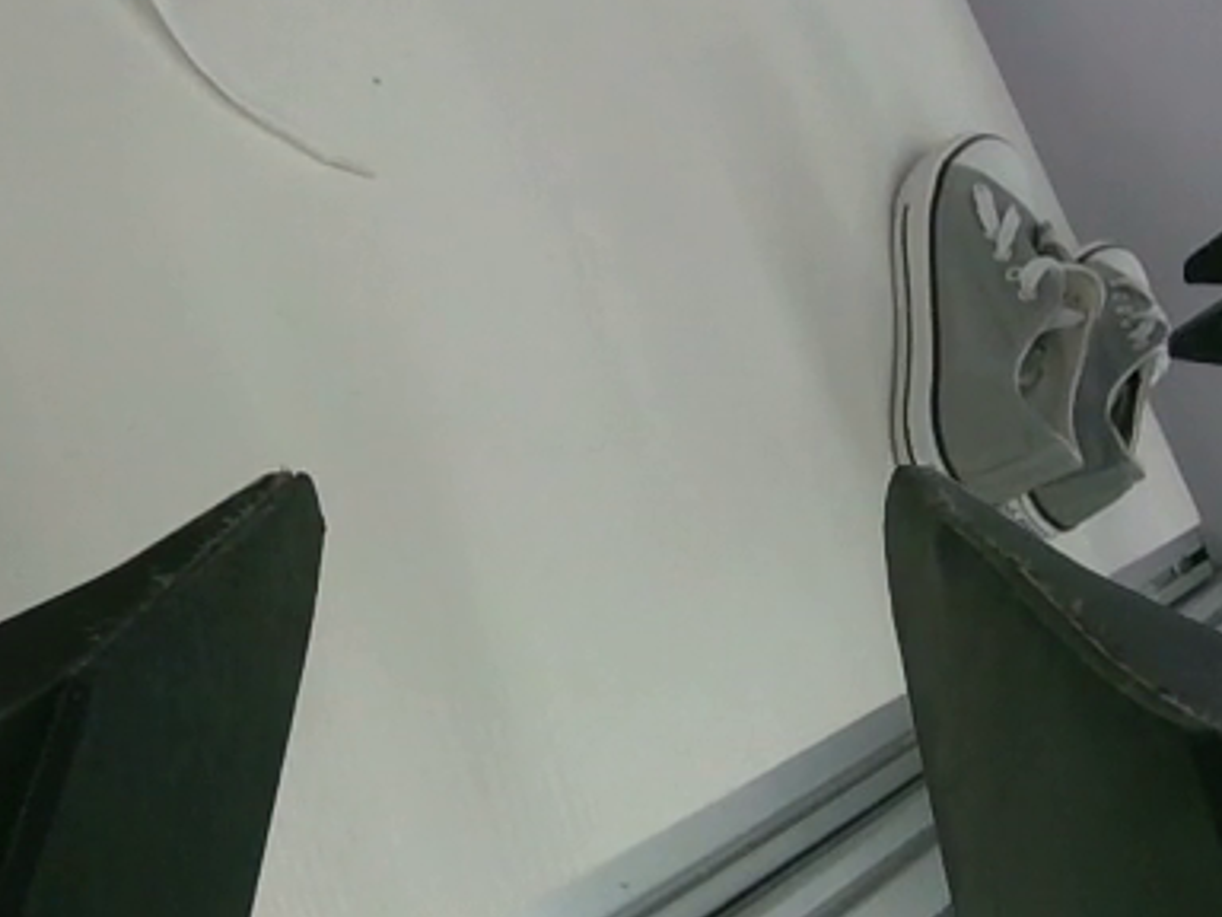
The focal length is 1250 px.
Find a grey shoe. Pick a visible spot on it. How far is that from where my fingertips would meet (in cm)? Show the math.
Where the fingertips would meet: at (597, 500), depth ≈ 14.9 cm
Grey shoe: at (1000, 313), depth ≈ 62.2 cm
Forward = object depth − fingertip depth = 62.2 − 14.9 = 47.3 cm
Right of the fingertips ≈ 20.5 cm
Down from the fingertips ≈ -3.2 cm
Distance = √(forward² + right² + down²) = √(47.3² + 20.5² + (-3.2)²) = 51.7 cm
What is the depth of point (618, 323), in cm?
51.1
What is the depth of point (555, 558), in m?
0.442
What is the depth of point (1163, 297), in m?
0.864
